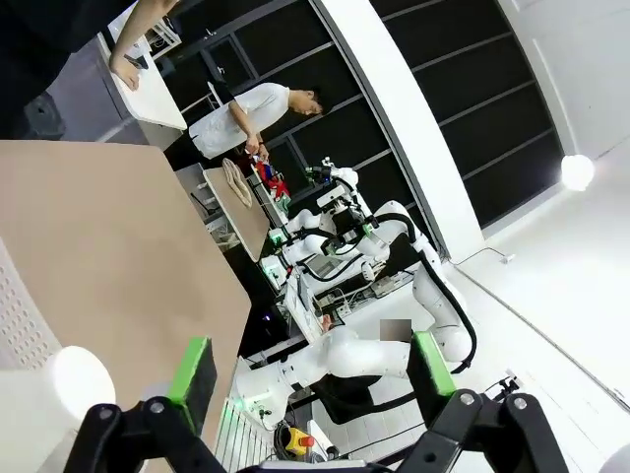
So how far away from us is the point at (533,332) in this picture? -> 3.07 m.
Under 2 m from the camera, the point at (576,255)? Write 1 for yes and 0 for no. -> 0
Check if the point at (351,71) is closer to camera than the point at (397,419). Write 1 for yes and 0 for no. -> 0
